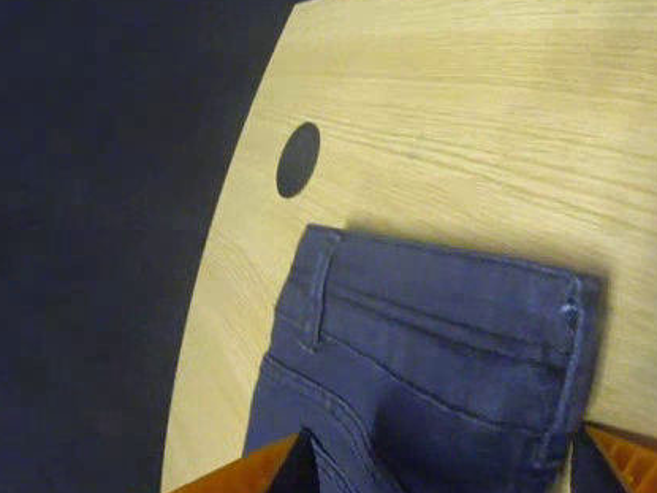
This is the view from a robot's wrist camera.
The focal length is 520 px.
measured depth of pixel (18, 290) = 15.4 inches
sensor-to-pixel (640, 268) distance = 4.9 inches
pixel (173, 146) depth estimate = 16.9 inches
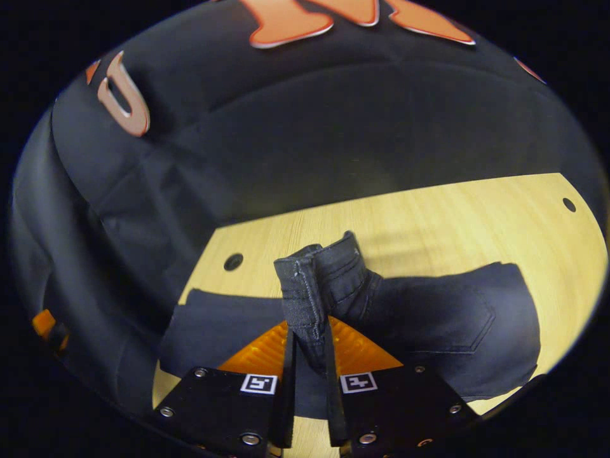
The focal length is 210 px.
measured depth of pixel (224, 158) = 13.9 inches
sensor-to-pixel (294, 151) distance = 13.4 inches
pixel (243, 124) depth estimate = 11.9 inches
